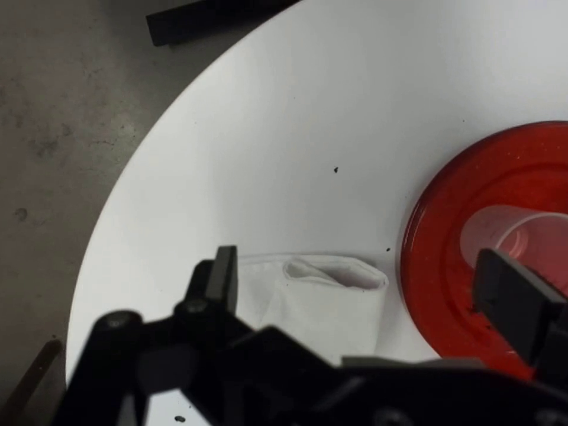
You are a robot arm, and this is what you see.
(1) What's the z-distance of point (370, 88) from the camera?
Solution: Estimated at 416 millimeters.
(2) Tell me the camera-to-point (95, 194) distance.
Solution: About 1202 millimeters.
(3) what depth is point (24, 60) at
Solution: About 1134 millimeters.
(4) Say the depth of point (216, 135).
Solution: Roughly 421 millimeters from the viewpoint.
